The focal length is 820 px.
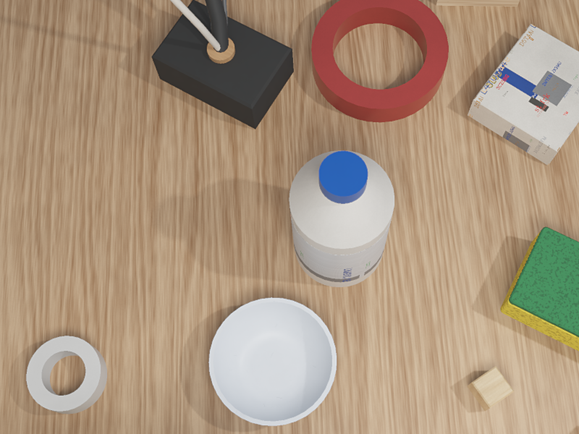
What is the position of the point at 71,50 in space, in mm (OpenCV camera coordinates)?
(-186, -142, 696)

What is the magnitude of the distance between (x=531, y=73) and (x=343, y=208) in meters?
0.231

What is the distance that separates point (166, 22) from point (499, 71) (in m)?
0.282

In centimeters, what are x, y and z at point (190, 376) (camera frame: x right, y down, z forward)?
(-7.3, 11.7, 60.1)

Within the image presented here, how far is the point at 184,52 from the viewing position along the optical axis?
646 millimetres

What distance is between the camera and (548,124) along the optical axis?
2.053ft

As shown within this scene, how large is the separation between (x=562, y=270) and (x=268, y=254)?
0.216 metres

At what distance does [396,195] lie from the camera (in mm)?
642

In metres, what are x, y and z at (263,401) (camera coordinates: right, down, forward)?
(-0.019, 0.132, 0.586)

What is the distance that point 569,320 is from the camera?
567 millimetres

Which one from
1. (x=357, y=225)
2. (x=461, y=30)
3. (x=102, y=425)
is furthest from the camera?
(x=461, y=30)

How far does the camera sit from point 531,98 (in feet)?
2.080

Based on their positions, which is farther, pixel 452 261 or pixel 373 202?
pixel 452 261

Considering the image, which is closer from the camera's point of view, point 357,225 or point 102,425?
point 357,225

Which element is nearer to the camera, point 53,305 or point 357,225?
point 357,225

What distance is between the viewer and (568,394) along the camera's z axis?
0.586 meters

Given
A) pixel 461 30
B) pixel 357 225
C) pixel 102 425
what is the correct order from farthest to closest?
pixel 461 30 → pixel 102 425 → pixel 357 225

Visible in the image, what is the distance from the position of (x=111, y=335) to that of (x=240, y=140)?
184mm

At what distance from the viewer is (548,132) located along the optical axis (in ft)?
2.046

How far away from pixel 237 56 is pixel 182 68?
0.044 metres

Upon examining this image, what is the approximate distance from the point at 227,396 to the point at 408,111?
10.47 inches

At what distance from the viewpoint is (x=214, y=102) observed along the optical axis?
66.0cm

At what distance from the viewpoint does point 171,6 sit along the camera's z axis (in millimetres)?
707
